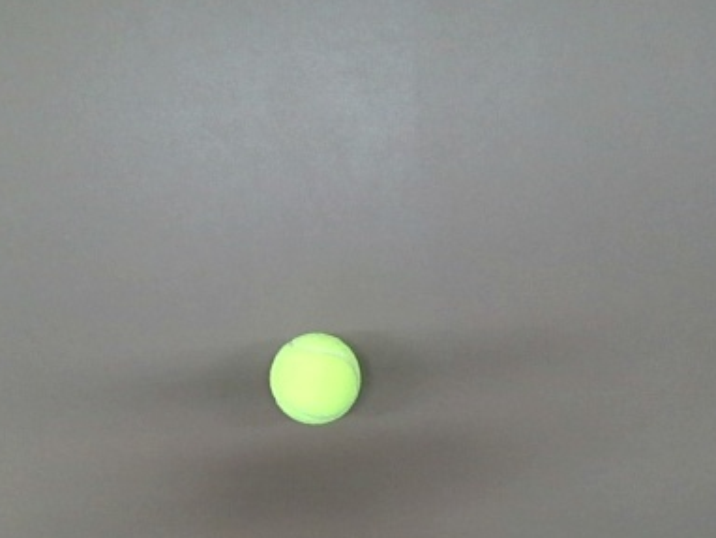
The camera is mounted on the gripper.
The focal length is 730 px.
1. Are the camera and the spot at (651, 512) less than 1 m apart? (Y/N)
Y.
2. State how much farther from the camera the spot at (493, 364) is than the tennis ball @ (317, 381). Use metres. Number only.
0.086
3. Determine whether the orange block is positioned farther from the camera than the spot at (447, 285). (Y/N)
Can't see any orange block.
4. Measure how far the spot at (557, 259) and the spot at (514, 340) are from each other. Use metres. Number only.
0.068
